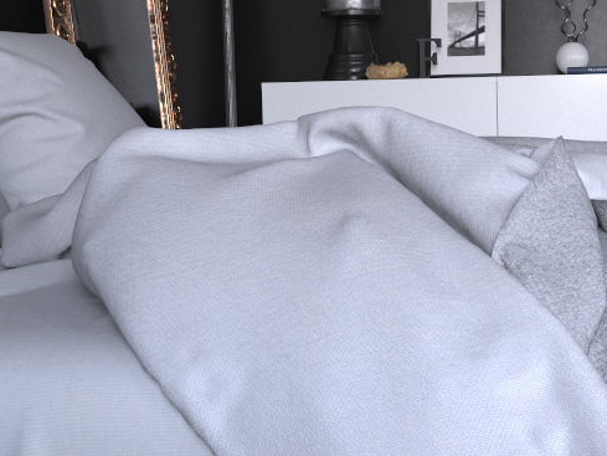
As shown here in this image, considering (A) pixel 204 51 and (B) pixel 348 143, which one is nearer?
(B) pixel 348 143

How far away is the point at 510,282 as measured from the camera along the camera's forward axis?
3.45ft

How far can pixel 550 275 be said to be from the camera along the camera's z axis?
108 centimetres

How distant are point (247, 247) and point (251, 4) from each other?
3942 mm

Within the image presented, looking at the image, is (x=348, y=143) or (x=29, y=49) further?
(x=29, y=49)

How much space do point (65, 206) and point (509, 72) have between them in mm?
3450

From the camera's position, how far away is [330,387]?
103cm

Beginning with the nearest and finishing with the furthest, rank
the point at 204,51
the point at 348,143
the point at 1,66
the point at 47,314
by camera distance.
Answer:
the point at 47,314 < the point at 348,143 < the point at 1,66 < the point at 204,51

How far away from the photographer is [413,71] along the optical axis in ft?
15.9

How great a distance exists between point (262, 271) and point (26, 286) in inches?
19.4

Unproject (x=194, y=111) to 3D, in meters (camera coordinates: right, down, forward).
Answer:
(-0.50, -0.54, 5.12)

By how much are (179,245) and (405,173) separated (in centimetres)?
30

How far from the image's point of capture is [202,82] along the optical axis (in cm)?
509

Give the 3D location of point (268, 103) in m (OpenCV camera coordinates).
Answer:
(-0.14, -0.49, 4.35)

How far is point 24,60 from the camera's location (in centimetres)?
226

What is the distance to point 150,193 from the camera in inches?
51.5

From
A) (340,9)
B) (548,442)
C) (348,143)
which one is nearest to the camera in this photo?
(548,442)

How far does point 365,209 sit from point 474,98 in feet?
9.95

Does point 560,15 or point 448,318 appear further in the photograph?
point 560,15

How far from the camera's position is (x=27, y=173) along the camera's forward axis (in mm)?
2176

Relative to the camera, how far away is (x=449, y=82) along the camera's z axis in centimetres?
416

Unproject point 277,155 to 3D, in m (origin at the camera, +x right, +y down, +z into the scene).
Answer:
(-0.03, -0.10, 1.46)

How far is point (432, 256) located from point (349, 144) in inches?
15.2
